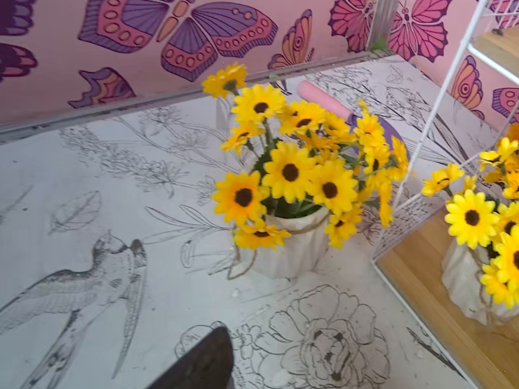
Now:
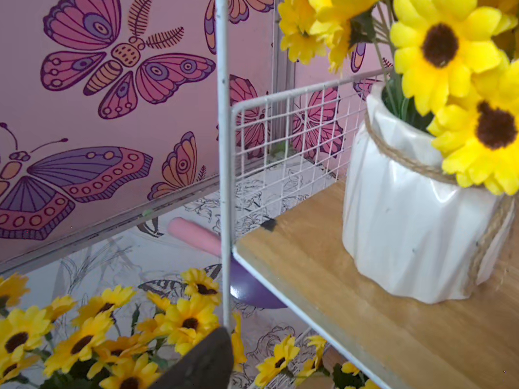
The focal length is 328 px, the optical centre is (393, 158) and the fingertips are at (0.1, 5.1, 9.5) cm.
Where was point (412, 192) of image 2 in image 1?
out of view
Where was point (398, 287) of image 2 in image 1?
out of view
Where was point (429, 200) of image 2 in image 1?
out of view
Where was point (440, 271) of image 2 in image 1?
out of view
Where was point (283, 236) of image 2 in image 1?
[513, 42]
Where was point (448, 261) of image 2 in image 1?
out of view
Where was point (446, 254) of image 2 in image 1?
out of view
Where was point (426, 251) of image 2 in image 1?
out of view
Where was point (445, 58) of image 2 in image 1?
out of view
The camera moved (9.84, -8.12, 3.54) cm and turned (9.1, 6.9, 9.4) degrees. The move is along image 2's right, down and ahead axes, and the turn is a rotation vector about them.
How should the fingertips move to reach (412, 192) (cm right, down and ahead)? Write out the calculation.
Match in image 1: out of view, so can't triangulate
Depth ~ 13.5 cm
Right of the camera = (x - centre x) * depth / focal length = (412 - 393) * 13.5 / 328 = 0.8 cm
Down from the camera = (y - centre y) * depth / focal length = (192 - 158) * 13.5 / 328 = 1.4 cm
From the fingertips = (right, down, depth) - fingertips = (0.8, 1.4, 13.5) - (0.1, 5.1, 9.5) = (0.7, -3.7, 4.0) cm
If I closed now, would that point be between the fingertips? no
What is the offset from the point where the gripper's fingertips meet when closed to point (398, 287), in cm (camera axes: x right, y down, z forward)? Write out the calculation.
Match in image 1: out of view, so can't triangulate
Depth ~ 15.6 cm
Right of the camera ~ 0.3 cm
Down from the camera ~ 5.7 cm
From the fingertips = (right, down, depth) - fingertips = (0.3, 5.7, 15.6) - (0.1, 5.1, 9.5) = (0.2, 0.6, 6.1) cm
If I closed now, would that point be between the fingertips? no
